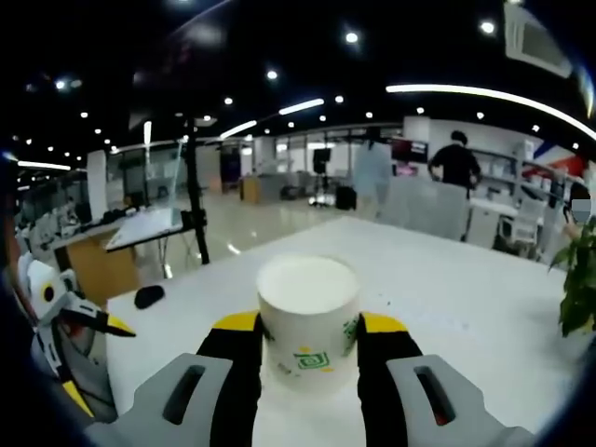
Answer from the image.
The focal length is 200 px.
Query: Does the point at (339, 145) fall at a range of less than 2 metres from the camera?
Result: No.
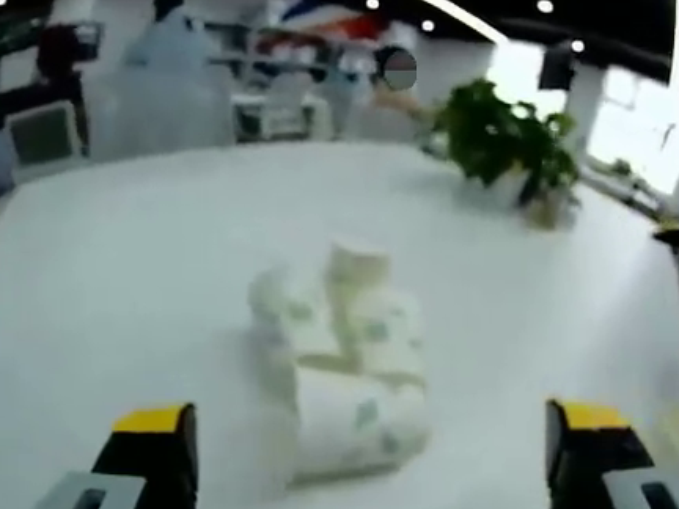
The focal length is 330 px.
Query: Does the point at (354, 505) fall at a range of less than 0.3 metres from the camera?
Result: Yes.
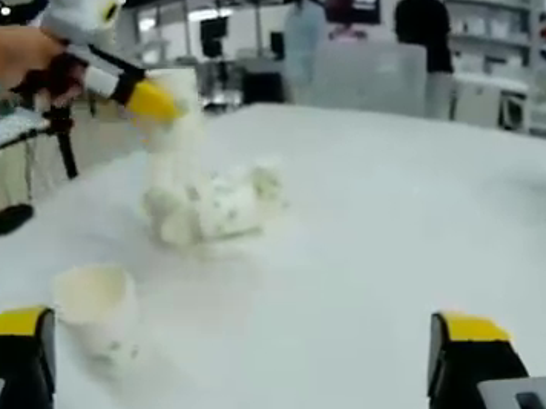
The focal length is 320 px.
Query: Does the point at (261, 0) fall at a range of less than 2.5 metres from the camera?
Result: No.
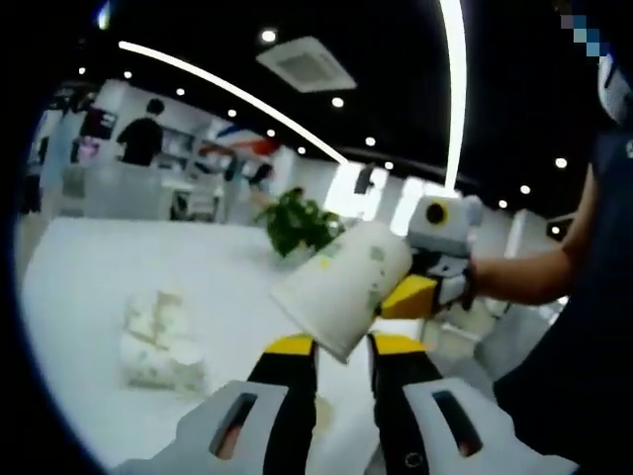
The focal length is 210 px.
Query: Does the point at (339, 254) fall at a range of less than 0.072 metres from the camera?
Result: No.
